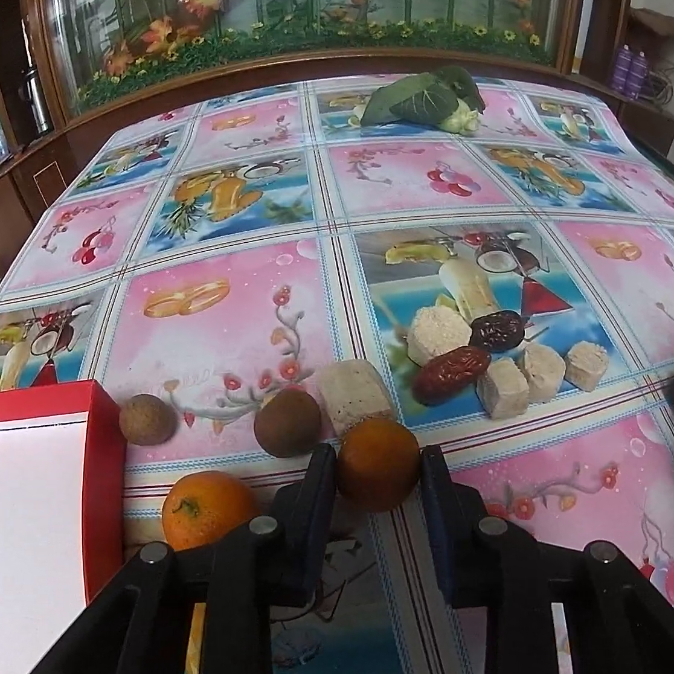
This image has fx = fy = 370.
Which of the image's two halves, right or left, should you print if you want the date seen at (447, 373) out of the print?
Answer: left
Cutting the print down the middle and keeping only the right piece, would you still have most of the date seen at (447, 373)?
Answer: yes
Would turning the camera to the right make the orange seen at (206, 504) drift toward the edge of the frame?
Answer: yes
